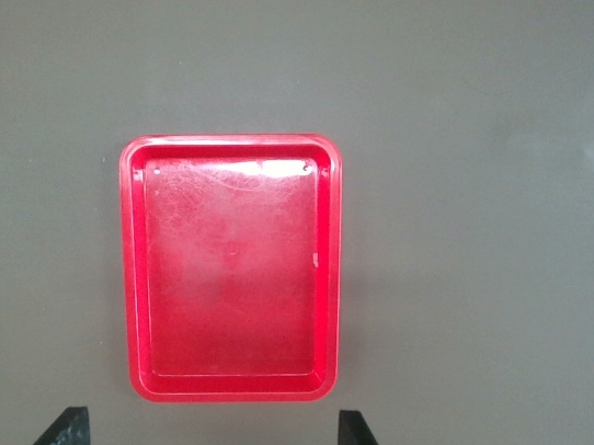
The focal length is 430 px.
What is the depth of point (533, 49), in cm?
51.3
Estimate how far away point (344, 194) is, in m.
0.54
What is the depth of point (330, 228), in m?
0.52
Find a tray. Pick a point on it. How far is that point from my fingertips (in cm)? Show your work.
Where the fingertips would meet: pixel (218, 419), depth ≈ 16.4 cm
Tray: pixel (230, 269), depth ≈ 55.0 cm
Ahead = object depth - fingertip depth = 55.0 - 16.4 = 38.6 cm
Right of the fingertips ≈ -0.9 cm
Down from the fingertips ≈ -5.4 cm
Total distance = sqrt(ahead^2 + right^2 + down^2) = sqrt(38.6^2 + (-0.9)^2 + (-5.4)^2) = 39.0 cm
